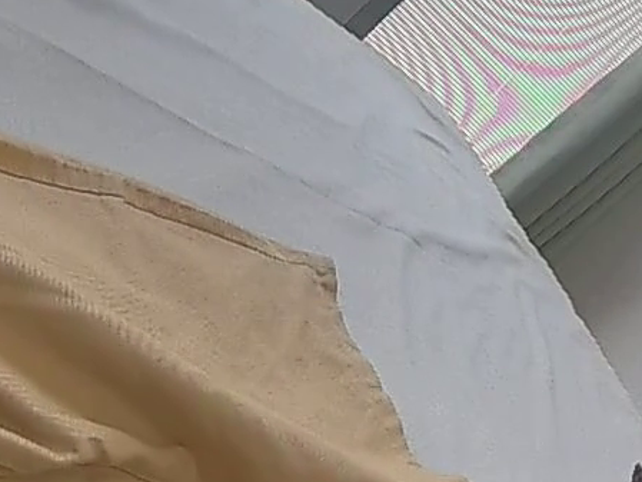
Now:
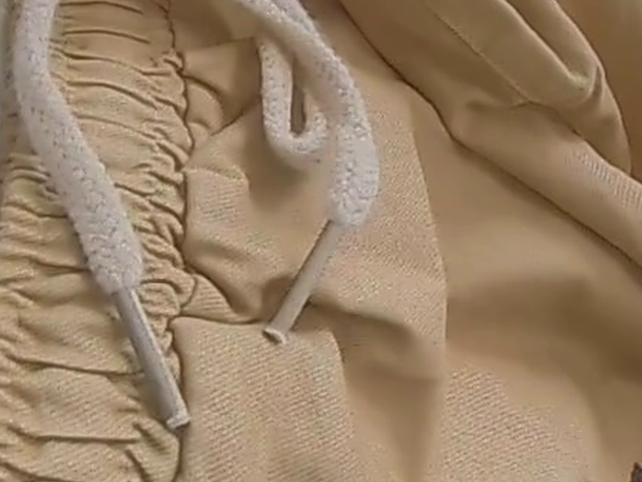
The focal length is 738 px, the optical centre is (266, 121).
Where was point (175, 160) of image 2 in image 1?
out of view
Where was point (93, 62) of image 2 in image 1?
out of view
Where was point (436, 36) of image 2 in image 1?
out of view
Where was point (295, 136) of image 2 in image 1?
out of view
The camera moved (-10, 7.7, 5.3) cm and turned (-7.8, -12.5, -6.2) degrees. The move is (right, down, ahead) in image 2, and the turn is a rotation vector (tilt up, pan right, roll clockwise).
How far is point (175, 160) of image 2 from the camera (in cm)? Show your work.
In image 1: out of view, so can't triangulate
Estimated depth ≈ 12.0 cm
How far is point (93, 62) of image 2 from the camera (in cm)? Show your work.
In image 1: out of view, so can't triangulate
Estimated depth ≈ 12.4 cm
